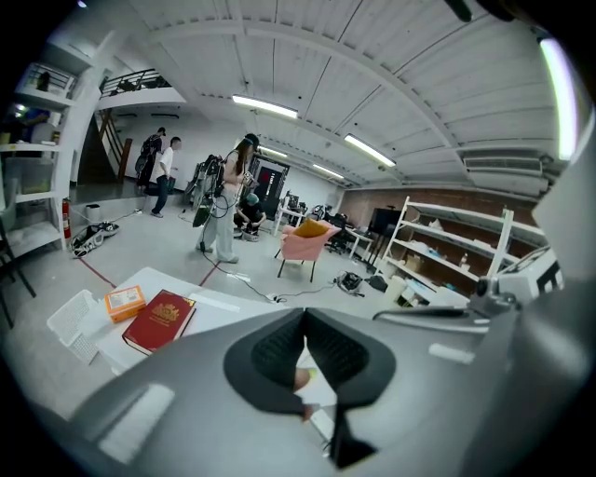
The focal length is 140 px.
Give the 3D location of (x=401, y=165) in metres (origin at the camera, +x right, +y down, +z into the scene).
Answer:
(2.491, -1.795, 2.884)

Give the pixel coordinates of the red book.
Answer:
[158,320]

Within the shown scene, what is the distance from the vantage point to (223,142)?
339.1cm

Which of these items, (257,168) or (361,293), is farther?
(257,168)

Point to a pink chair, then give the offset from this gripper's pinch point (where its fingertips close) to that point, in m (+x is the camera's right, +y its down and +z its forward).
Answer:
[307,244], offset (0.055, 0.048, 1.657)

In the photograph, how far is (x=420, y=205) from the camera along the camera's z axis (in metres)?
2.217

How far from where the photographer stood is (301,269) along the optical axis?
224.4 cm

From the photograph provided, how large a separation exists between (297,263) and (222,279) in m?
1.349

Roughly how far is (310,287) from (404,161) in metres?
3.479

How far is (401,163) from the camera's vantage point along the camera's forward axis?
2810 mm

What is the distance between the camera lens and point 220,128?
3218 mm

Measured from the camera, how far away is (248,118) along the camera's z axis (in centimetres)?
304.5

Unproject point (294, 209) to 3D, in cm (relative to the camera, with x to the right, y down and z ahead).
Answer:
(-20.3, -69.2, 349.5)

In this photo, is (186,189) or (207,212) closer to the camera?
(207,212)

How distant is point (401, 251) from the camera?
2.934 metres

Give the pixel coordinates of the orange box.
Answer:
(124,302)

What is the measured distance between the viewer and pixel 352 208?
5635 millimetres

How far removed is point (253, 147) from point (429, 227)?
2.948m

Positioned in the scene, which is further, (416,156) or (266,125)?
(266,125)

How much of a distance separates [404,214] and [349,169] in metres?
2.929
